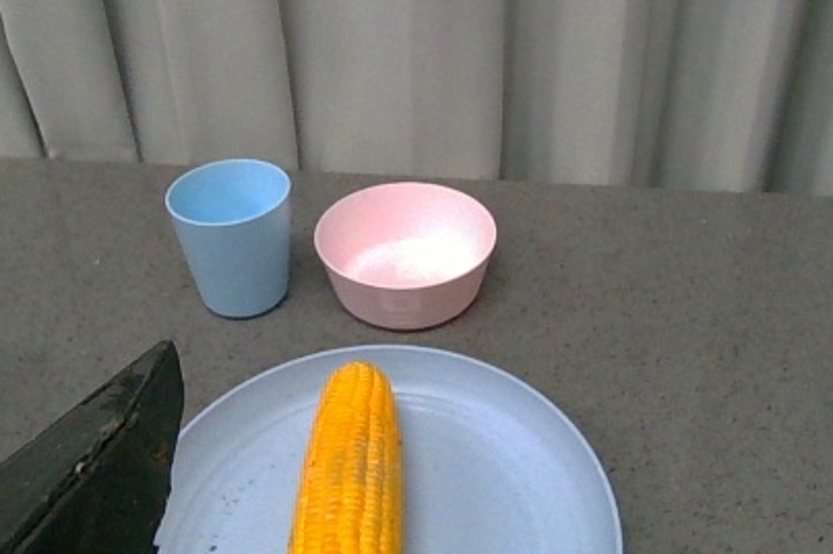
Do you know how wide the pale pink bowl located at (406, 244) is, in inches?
4.4 inches.
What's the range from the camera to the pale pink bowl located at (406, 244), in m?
0.590 meters.
